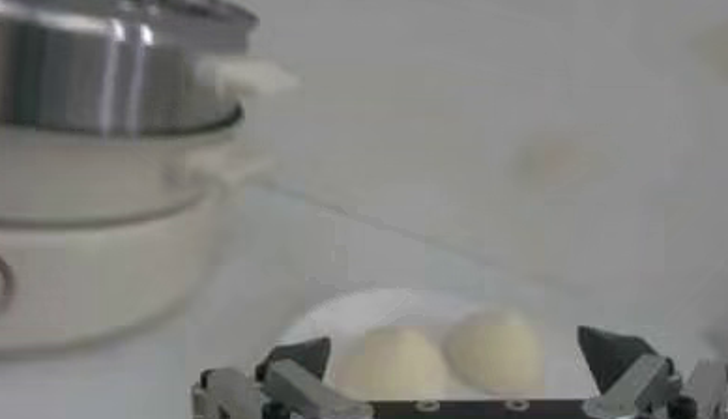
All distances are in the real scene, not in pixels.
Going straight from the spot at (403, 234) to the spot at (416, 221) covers 0.9 in.
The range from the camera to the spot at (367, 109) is 28.1 in.
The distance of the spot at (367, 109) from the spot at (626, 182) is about 11.9 in.
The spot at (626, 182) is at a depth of 25.9 in.
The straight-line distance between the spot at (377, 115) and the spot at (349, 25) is 4.2 in.
